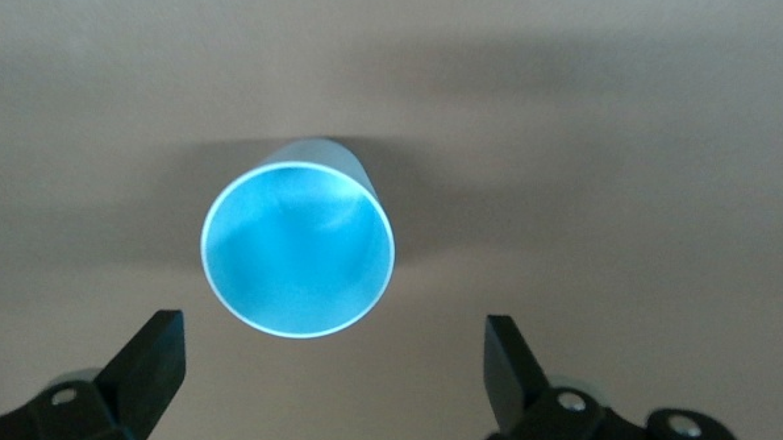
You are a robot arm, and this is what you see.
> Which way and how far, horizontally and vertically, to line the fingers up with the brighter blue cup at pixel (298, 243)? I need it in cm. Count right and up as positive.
-2.7, +0.2
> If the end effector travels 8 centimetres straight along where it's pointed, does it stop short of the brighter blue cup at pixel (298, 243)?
Yes.
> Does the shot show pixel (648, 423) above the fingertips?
No.
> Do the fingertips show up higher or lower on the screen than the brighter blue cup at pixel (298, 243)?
Lower.
